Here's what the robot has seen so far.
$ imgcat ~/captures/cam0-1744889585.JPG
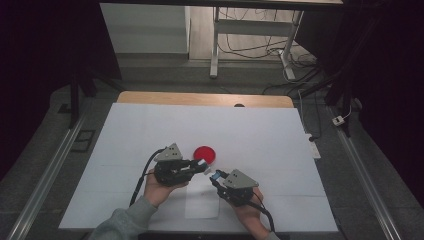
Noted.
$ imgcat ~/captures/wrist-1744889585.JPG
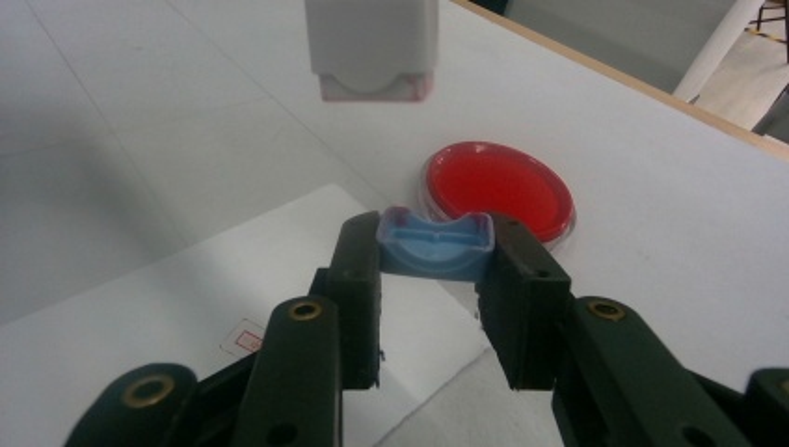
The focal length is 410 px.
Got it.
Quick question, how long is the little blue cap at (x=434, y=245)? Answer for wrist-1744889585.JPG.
2.3 centimeters.

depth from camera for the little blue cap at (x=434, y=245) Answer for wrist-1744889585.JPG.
8.1 centimeters.

